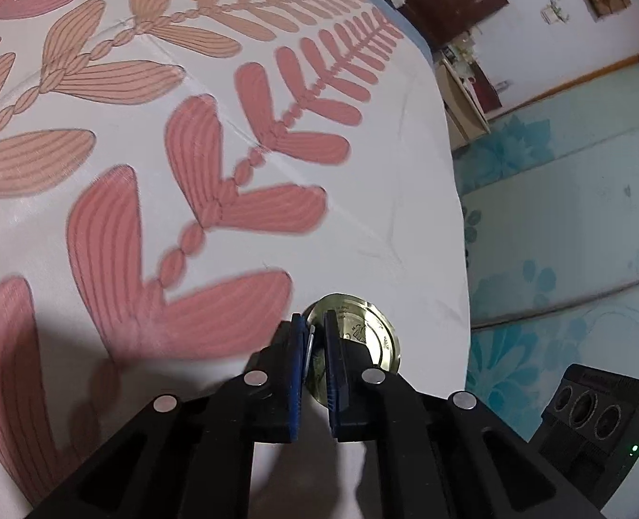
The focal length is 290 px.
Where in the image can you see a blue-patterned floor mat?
(573, 233)

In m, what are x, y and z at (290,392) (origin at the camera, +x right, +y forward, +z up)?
(-0.007, 0.071, -0.035)

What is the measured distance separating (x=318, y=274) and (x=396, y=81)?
396 mm

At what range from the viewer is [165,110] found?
0.125 meters

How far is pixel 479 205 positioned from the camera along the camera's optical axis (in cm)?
121.5

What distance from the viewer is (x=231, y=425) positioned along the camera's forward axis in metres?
0.057

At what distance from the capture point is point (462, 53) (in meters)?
1.183

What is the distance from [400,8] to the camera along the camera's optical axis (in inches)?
40.14

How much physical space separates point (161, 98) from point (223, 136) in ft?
0.144

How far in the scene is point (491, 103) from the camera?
1.305 meters

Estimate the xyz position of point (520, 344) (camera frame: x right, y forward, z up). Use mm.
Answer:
(646, 750, -276)

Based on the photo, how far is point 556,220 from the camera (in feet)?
2.762

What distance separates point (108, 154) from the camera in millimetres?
99

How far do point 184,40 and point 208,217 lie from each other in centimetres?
13.9

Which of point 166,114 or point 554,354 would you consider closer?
point 166,114

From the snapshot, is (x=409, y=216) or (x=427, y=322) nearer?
(x=427, y=322)

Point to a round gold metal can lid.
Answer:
(362, 335)

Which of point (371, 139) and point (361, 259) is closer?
point (361, 259)

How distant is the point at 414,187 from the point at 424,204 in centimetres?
2.0
